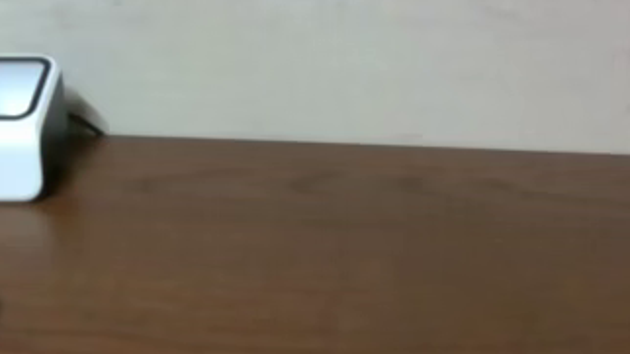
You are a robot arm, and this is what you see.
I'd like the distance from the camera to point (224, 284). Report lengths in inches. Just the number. 15.8
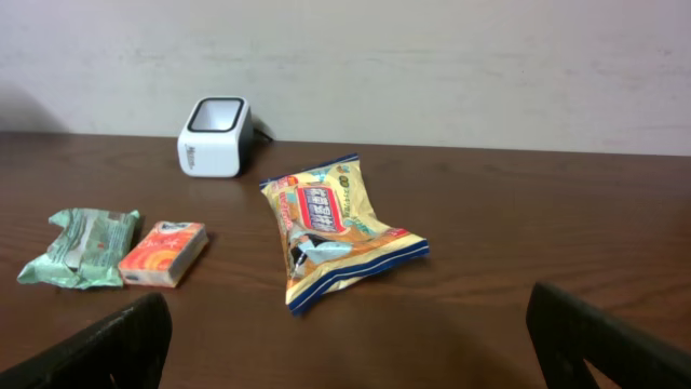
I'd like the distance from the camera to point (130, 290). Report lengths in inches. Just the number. 12.7
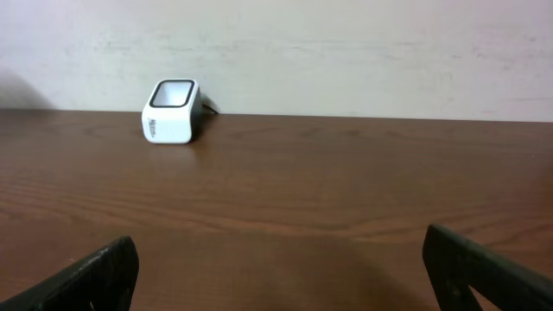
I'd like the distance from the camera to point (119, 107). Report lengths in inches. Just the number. 25.5
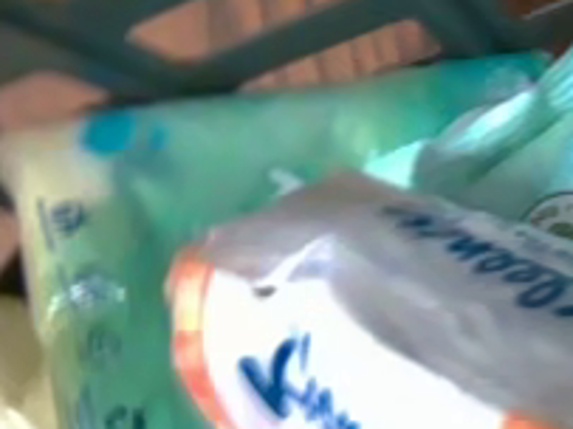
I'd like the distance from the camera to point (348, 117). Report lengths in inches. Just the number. 4.7
